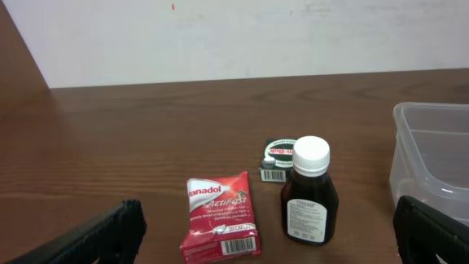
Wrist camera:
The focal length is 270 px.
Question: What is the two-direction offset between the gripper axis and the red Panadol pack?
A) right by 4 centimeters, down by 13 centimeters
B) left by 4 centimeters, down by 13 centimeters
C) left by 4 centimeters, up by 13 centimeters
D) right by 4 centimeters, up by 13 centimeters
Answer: B

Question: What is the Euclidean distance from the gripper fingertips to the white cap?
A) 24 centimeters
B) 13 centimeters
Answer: B

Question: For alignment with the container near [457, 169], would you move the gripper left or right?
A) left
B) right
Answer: B

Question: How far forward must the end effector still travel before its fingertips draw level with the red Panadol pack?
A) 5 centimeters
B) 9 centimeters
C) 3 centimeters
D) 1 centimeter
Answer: B

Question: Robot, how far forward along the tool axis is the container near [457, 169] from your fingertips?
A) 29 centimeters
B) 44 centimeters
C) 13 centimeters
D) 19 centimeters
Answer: D

